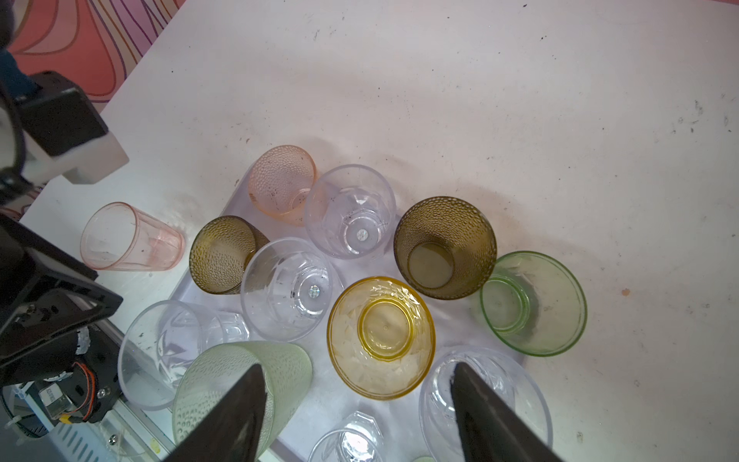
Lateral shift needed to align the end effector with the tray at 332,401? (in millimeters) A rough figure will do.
Left 21 mm
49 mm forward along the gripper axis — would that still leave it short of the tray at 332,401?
Yes
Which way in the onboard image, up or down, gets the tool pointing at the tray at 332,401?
Down
